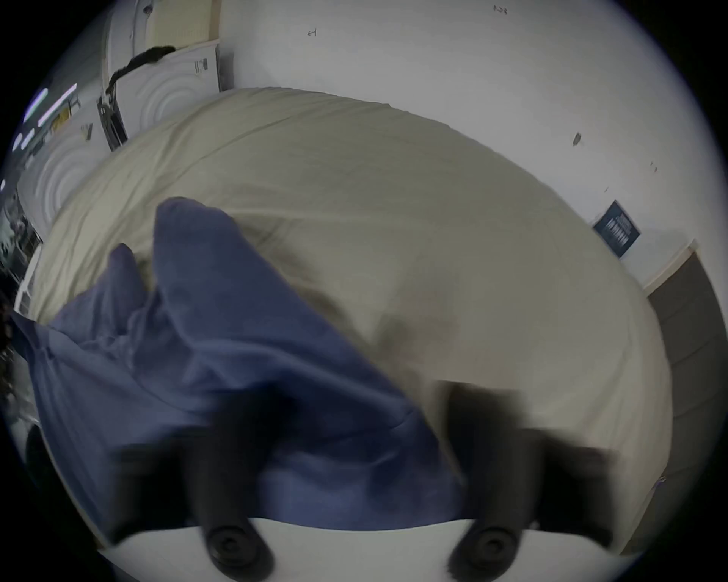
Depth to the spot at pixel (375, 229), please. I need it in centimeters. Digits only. 17.1
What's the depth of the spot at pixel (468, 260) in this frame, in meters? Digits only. 0.170
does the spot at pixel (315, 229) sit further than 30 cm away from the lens No.
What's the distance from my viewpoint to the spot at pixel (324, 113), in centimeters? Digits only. 35.3
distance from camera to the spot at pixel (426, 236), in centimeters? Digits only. 17.6
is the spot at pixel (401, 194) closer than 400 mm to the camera Yes.
